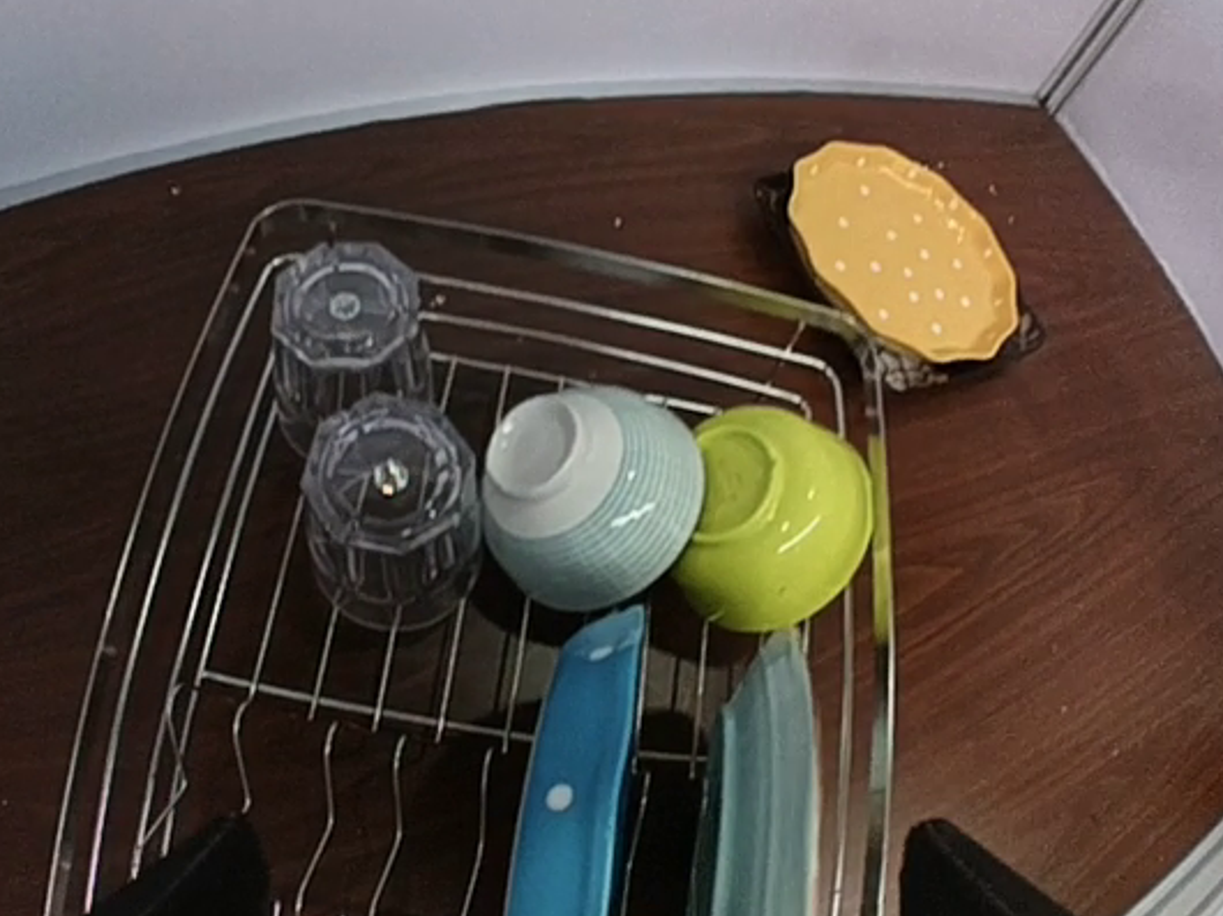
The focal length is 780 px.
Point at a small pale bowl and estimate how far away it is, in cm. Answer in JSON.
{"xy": [591, 483], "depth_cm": 32.2}
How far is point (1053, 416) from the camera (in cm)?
51.6
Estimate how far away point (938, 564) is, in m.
0.445
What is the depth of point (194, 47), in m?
0.435
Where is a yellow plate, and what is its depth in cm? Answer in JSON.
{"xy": [901, 250], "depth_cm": 51.5}
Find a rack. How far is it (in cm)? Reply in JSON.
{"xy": [372, 748], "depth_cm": 35.1}
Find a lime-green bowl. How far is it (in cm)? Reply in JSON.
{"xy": [781, 538], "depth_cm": 32.4}
